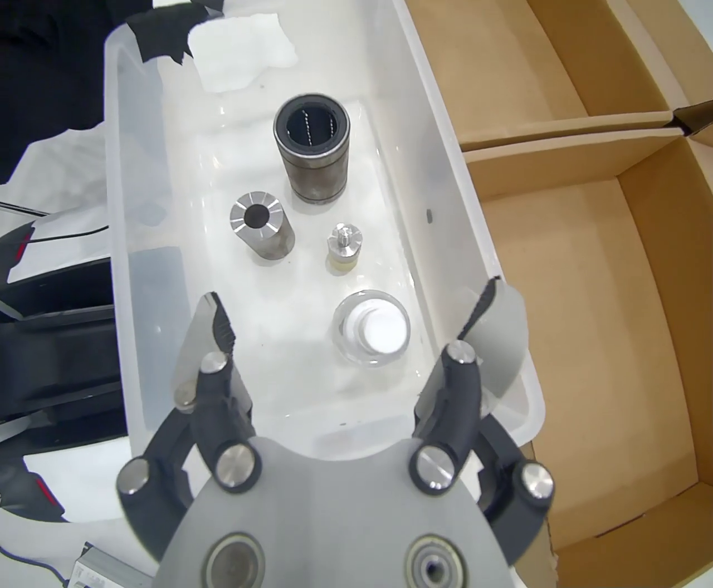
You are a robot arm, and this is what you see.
From the lens, the surface at (528, 293) is about 0.226 meters away.
Comparing the surface at (346, 69) with the bin at (120, 167), the object at greater depth is the surface at (346, 69).
The range from the camera to the surface at (530, 349) is 0.219 meters.
